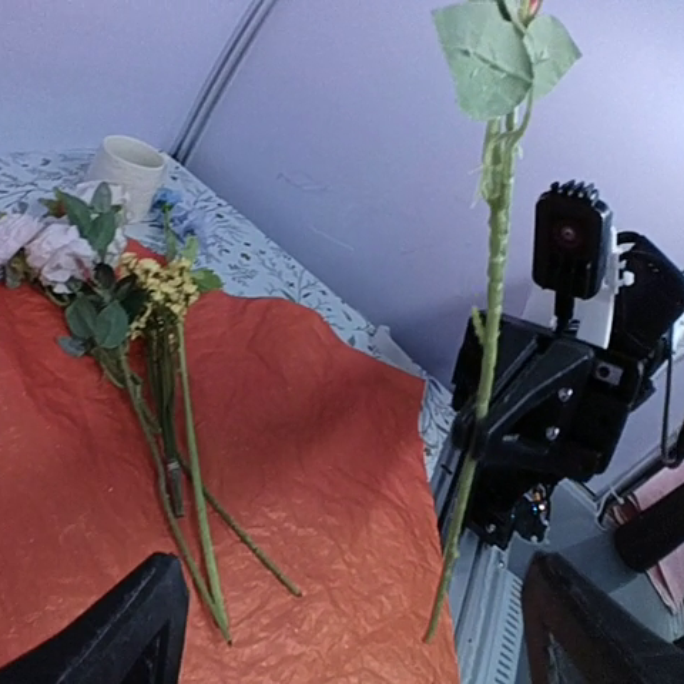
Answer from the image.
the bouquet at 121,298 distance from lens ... 41 cm.
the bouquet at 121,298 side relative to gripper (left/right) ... Left.
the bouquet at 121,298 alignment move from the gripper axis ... Left 21 cm; down 6 cm.
